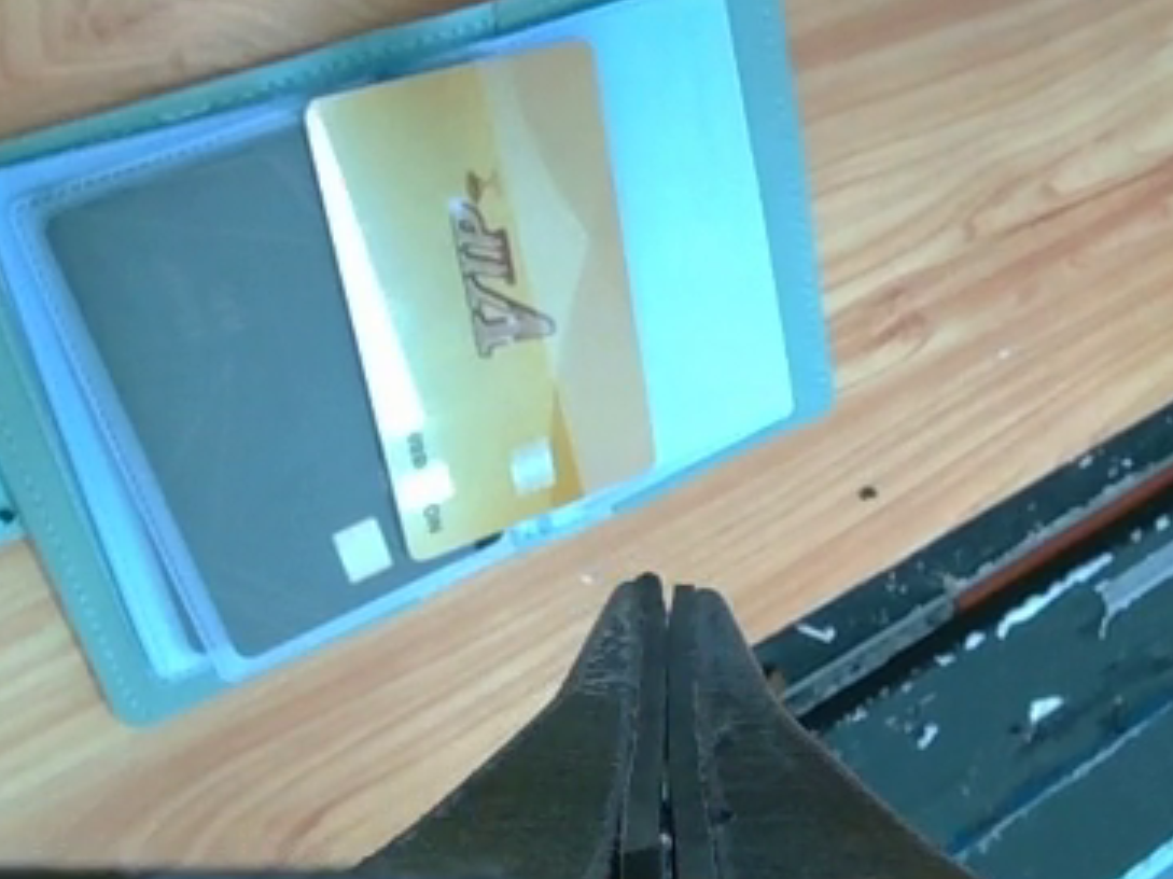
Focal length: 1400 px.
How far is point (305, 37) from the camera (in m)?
0.23
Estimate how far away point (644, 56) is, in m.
0.26
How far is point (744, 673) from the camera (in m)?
0.12
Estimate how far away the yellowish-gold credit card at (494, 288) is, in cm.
26.1
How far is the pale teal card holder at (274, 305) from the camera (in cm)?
24.7
